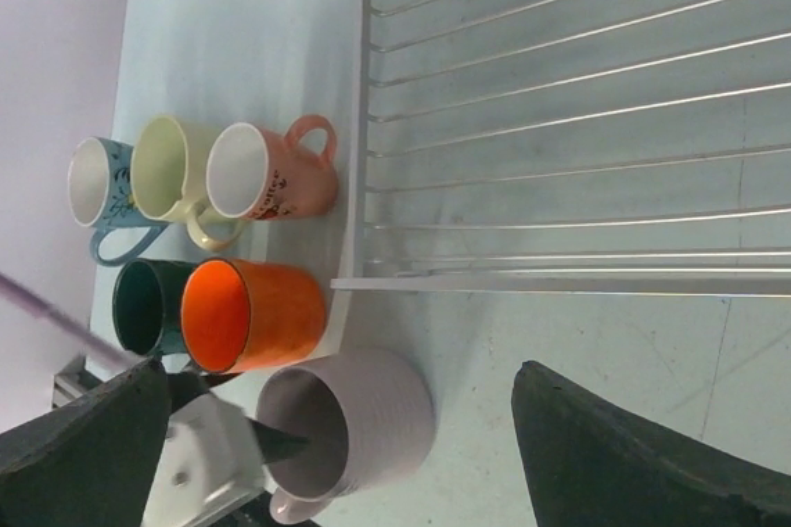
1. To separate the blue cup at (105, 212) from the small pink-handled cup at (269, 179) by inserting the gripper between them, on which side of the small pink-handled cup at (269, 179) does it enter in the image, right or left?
Left.
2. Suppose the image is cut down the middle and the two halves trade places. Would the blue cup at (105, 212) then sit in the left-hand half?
No.
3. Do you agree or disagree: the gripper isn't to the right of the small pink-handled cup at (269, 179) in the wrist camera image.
Disagree.
